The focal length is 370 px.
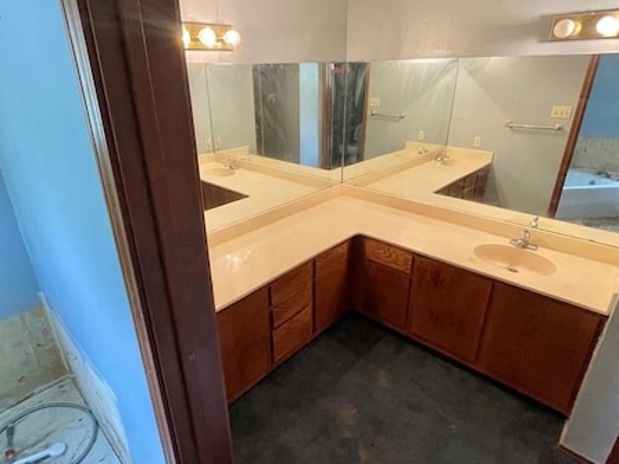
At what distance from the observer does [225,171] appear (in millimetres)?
2275

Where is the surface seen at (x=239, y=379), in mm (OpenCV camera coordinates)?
(-383, 793, 1969)

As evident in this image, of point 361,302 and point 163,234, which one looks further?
point 361,302

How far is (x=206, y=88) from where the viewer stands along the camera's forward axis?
2.00 meters

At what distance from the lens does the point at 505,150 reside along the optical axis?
2.28 meters

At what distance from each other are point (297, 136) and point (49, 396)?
1.96 metres

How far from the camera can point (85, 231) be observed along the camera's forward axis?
0.64m

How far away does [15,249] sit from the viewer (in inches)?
47.4

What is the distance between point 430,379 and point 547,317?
0.74 meters

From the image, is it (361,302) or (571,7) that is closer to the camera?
(571,7)

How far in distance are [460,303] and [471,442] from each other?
2.24ft

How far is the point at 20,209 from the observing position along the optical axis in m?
1.09

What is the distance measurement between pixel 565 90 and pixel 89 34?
231 cm

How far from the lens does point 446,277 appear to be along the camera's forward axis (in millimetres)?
2120

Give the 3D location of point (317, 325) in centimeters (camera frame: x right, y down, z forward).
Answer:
(4, 61, 240)

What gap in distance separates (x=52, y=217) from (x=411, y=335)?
85.2 inches

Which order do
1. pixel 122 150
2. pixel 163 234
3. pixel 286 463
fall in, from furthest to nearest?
pixel 286 463 > pixel 163 234 > pixel 122 150

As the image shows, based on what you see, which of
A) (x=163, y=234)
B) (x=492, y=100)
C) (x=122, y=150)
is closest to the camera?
(x=122, y=150)

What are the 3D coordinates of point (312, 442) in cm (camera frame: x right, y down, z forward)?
(1, 105, 185)

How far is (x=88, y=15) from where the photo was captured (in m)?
0.38

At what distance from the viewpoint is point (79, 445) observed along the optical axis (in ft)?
3.83

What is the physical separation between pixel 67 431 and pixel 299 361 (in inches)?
53.4

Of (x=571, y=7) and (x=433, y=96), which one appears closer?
(x=571, y=7)
